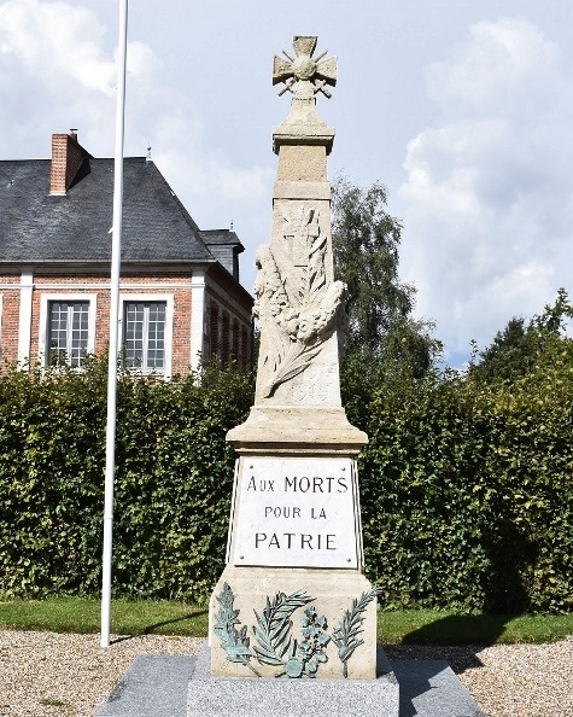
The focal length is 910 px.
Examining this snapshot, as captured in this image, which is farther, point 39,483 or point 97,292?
point 97,292

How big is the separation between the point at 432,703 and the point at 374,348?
24.5 m

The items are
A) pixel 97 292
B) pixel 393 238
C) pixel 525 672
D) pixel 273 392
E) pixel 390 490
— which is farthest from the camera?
pixel 393 238

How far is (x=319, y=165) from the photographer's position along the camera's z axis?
249 inches

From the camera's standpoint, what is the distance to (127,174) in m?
25.8

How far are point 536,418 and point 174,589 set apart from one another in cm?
442

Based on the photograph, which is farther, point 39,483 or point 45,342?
point 45,342

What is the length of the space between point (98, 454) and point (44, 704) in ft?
13.6

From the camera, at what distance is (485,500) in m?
9.78

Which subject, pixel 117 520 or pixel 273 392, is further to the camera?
pixel 117 520

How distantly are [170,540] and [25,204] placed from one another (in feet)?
56.3

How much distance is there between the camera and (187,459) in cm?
995

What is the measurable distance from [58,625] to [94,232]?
634 inches

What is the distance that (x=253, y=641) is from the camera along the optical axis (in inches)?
223

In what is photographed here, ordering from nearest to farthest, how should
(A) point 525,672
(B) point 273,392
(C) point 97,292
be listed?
(B) point 273,392 → (A) point 525,672 → (C) point 97,292

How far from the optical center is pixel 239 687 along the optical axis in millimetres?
5504

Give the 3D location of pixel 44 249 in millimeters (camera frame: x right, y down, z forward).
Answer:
(-6200, -2792, 23185)

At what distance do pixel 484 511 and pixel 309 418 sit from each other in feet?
14.5

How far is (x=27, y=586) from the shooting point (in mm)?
10217

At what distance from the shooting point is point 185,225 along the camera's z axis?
23482mm

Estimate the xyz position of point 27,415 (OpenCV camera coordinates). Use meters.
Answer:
(-2.91, 0.64, 10.19)

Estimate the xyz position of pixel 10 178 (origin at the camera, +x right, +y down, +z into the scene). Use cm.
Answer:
(-792, -517, 2598)

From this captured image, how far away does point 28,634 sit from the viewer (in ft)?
28.2
